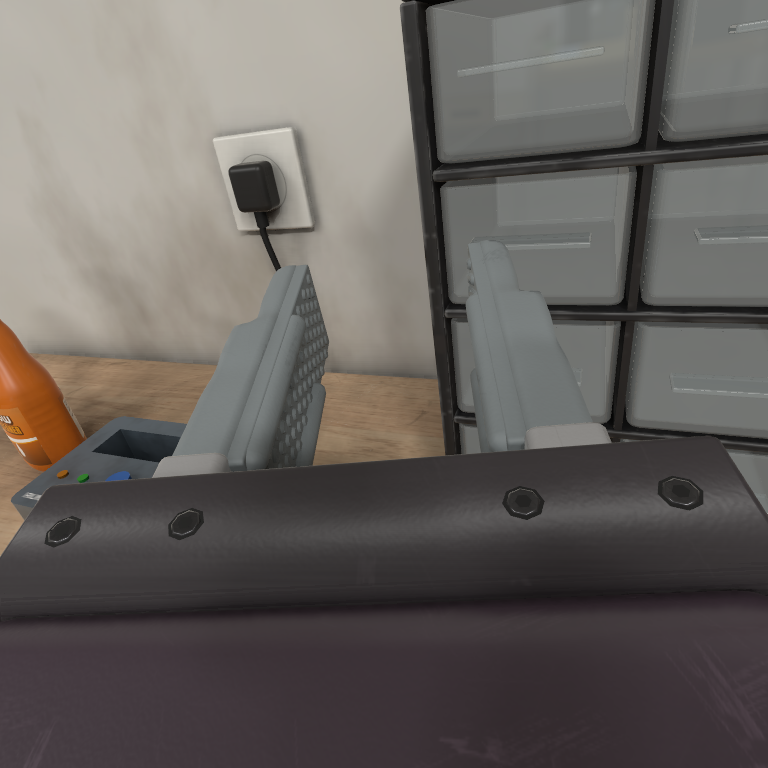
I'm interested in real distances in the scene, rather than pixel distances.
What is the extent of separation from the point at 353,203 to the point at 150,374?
0.341 metres

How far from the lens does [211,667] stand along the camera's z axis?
5.1cm

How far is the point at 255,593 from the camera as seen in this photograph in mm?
57

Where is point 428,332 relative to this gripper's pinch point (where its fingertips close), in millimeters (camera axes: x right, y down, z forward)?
(41, -24, 343)

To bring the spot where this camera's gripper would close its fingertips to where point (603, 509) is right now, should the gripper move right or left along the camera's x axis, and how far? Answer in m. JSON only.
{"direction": "right", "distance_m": 0.023}

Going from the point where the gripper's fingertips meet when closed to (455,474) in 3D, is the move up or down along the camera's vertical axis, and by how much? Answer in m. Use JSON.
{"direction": "down", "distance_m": 0.038}

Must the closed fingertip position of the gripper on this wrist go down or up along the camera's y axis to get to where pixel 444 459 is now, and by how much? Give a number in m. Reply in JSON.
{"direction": "down", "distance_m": 0.036}

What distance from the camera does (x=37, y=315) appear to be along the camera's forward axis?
69.3 cm

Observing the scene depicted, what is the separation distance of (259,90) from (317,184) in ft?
0.283

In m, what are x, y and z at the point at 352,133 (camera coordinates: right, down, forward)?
(-0.026, -0.207, 0.419)

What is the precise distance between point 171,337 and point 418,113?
482 millimetres

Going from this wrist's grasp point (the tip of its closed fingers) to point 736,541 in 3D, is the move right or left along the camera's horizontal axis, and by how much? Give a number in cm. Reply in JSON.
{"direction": "right", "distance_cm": 3.4}

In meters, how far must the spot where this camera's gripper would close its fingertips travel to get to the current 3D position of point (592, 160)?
0.132

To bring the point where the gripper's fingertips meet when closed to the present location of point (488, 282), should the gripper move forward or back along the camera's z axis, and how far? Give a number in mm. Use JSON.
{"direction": "back", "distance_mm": 30}

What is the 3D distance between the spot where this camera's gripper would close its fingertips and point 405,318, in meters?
0.346

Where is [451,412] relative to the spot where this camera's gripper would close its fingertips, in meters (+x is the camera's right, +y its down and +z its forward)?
(0.040, 0.044, 0.168)

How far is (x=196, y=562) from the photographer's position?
0.203 feet

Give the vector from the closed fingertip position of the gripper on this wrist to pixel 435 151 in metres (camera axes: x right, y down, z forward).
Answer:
(0.023, -0.088, 0.099)

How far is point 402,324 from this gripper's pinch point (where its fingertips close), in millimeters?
350

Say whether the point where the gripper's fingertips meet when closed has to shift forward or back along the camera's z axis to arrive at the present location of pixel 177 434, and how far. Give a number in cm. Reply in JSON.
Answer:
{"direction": "forward", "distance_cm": 22.8}
